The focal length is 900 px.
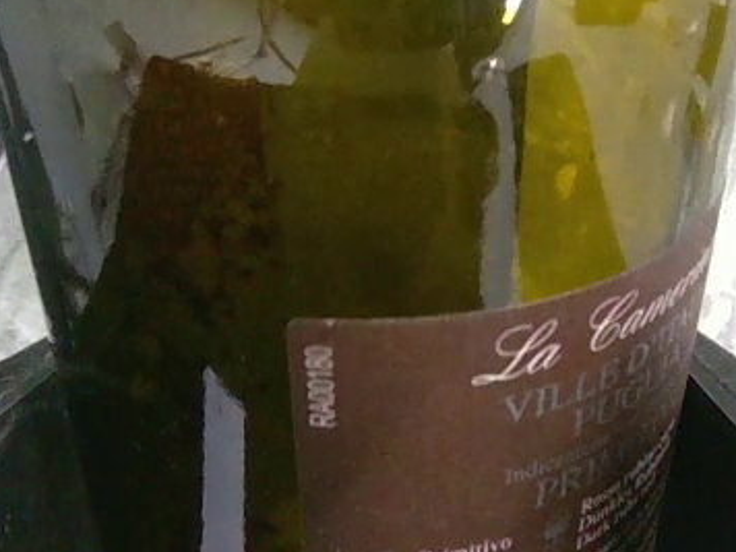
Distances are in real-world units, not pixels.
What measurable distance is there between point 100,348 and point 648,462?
0.178ft

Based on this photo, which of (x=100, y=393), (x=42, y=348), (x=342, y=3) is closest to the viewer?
(x=342, y=3)

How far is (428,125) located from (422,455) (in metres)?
0.028

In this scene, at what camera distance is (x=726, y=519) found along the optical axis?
89mm

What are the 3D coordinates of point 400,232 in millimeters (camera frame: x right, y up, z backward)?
(2, 3, -66)

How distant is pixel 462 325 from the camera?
0.069 meters

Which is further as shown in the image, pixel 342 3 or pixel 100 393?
pixel 100 393

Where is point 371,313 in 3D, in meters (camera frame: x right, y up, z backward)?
(0.000, -0.003, -0.069)

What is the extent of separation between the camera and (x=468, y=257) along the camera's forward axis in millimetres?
68

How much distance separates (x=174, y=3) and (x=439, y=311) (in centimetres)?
3.0

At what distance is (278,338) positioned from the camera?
7.1 centimetres

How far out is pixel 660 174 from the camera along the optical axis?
0.075 meters

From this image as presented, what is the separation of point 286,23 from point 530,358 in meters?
0.032

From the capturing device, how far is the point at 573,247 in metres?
0.070

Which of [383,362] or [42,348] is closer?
[383,362]

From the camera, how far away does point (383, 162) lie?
0.211ft

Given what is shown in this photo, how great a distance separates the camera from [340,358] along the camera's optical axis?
0.232 ft

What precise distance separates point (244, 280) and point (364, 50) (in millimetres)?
20

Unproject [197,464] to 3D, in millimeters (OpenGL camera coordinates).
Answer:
(-15, -16, -81)

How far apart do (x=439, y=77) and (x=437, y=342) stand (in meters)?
0.020

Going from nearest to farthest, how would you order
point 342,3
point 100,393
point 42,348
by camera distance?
point 342,3
point 100,393
point 42,348

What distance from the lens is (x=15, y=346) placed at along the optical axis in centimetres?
23.1

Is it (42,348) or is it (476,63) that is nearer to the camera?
(476,63)
